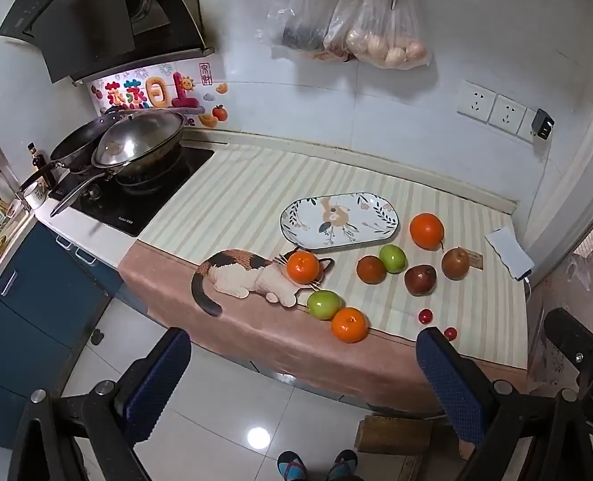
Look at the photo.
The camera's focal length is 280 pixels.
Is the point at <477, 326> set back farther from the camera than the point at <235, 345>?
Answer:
no
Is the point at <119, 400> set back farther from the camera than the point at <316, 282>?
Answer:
no
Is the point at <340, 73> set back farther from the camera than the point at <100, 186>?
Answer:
no
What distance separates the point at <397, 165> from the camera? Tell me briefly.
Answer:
The z-distance from the camera to the point at <397, 165> is 741 millimetres.
